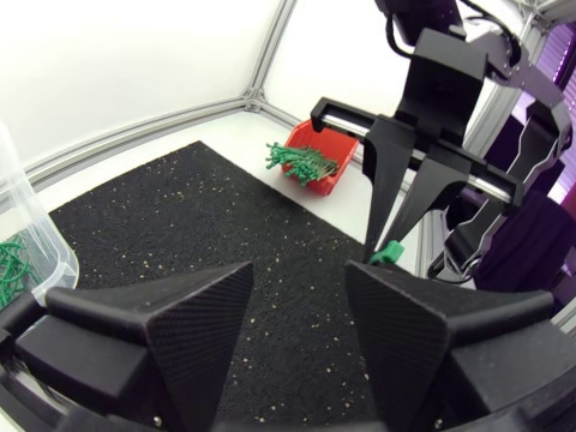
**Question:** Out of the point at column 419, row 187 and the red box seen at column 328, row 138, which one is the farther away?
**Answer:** red box seen at column 328, row 138

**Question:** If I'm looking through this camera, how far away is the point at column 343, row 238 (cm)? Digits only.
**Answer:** 54.2

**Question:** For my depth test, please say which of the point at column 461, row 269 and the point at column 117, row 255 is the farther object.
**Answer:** point at column 461, row 269

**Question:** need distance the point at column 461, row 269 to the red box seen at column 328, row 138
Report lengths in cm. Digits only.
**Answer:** 50.8

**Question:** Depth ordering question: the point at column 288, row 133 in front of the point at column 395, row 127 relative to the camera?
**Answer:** no

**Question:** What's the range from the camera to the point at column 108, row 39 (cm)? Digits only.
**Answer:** 34.3

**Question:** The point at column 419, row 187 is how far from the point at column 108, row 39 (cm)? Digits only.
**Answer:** 55.3

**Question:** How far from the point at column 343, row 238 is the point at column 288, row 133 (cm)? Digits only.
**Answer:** 46.9

